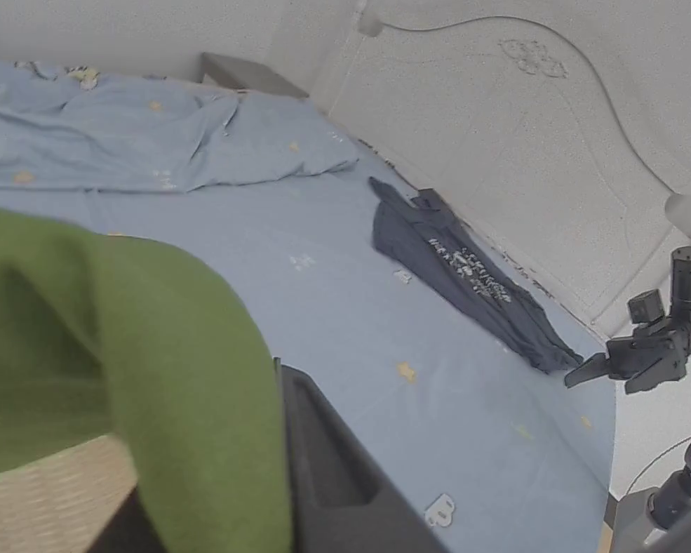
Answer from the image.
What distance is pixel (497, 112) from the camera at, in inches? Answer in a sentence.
The z-distance from the camera to pixel (497, 112) is 41.5 inches.
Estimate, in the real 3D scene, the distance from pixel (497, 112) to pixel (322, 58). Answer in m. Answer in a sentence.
Measured point to point, pixel (497, 112) and pixel (322, 58) are 0.831 metres apart.
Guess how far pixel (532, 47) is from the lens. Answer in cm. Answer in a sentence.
The z-distance from the camera to pixel (532, 47) is 92.9 centimetres.
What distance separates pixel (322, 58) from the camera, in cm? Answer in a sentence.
The estimated depth of pixel (322, 58) from the camera is 143.3 centimetres.
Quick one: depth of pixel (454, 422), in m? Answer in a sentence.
The depth of pixel (454, 422) is 0.529 metres.
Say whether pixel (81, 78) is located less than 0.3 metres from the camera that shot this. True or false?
False.
